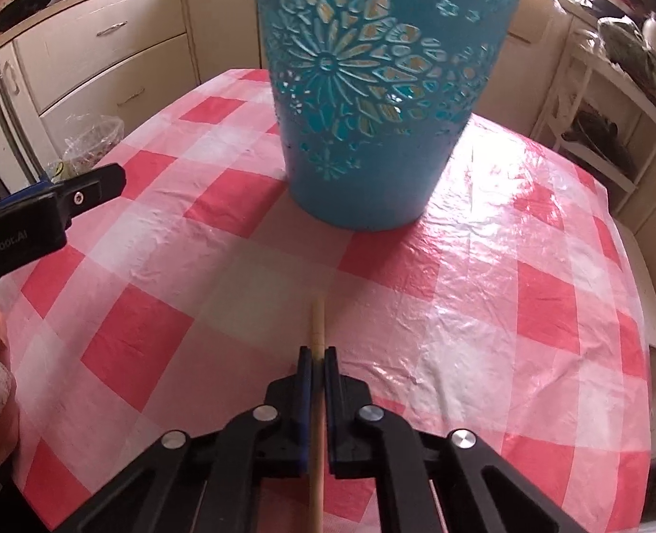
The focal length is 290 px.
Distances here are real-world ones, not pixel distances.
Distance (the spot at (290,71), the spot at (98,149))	82.4 cm
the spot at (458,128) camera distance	12.6 cm
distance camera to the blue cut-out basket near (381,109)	10.9 cm
